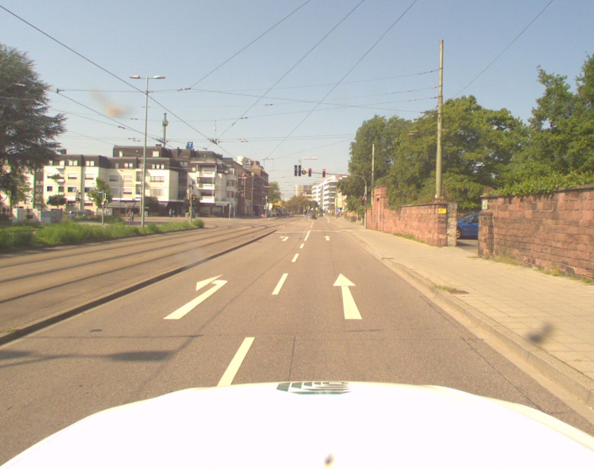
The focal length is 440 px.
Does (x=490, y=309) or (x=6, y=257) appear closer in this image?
(x=490, y=309)

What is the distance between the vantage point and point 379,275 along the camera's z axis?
11.1m

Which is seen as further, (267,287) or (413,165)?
(413,165)

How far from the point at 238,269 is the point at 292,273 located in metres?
1.77

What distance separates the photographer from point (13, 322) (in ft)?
20.8

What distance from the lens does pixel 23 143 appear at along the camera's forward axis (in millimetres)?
49992

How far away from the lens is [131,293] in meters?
9.31

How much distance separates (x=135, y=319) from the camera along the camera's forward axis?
22.5ft

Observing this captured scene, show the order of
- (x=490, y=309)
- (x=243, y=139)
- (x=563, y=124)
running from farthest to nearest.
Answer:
1. (x=563, y=124)
2. (x=243, y=139)
3. (x=490, y=309)

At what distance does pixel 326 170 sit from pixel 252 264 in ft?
98.7

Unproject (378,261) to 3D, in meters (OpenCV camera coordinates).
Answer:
(2.70, 0.86, 14.54)

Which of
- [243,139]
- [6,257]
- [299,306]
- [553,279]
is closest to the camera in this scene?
[299,306]

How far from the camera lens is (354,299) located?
807 cm

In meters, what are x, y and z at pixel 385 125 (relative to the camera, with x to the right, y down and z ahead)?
(11.17, -13.57, 54.58)

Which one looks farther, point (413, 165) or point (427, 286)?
point (413, 165)

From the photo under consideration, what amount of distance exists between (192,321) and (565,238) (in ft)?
27.2

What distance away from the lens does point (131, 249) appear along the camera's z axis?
60.2ft

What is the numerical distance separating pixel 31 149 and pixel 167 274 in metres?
44.1

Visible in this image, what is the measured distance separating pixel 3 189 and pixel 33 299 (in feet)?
162

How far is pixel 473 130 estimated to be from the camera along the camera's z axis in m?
40.9

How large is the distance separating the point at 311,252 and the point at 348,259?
3413 mm

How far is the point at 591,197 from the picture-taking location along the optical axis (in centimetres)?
878

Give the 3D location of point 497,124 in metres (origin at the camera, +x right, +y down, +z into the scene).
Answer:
(22.99, -12.48, 49.35)
